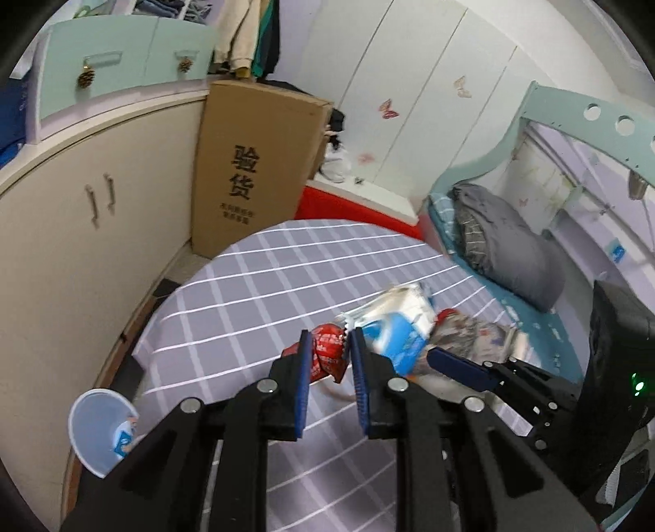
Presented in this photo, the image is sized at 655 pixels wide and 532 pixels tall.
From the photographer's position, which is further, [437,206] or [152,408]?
[437,206]

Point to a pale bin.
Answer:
(96,426)

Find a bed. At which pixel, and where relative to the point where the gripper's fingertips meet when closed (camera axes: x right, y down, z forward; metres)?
(293, 273), offset (-0.040, -0.034, 0.159)

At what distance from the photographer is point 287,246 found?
12.58 inches

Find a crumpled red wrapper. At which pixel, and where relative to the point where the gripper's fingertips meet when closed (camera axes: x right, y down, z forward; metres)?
(328,362), offset (0.000, 0.008, -0.015)

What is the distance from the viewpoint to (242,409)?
6.6cm

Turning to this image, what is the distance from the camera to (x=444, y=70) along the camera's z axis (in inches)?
39.71

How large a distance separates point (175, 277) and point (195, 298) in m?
0.97

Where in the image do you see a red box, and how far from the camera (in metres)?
(360, 209), 1.314 metres

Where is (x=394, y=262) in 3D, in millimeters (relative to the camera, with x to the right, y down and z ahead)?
(100, -15, 380)

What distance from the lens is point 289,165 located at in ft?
2.79

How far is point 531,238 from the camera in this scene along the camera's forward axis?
3.610 ft

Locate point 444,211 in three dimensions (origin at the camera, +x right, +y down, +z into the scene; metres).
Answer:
(0.713, -0.375, 1.413)

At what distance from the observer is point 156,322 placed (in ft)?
0.63

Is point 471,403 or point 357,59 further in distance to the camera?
point 357,59

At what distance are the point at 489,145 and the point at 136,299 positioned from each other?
82.33 inches

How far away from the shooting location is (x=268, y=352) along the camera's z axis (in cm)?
20.8

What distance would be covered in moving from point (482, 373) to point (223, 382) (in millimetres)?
194

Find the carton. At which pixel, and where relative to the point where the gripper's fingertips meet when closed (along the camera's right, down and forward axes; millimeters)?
[393, 327], offset (62, 18, 100)

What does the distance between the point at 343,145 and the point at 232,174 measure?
76.1 centimetres

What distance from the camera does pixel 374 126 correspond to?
4.344ft

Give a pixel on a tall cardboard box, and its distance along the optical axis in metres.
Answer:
[254, 164], 0.846 metres

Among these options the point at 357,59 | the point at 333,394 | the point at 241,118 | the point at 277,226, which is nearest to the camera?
the point at 333,394
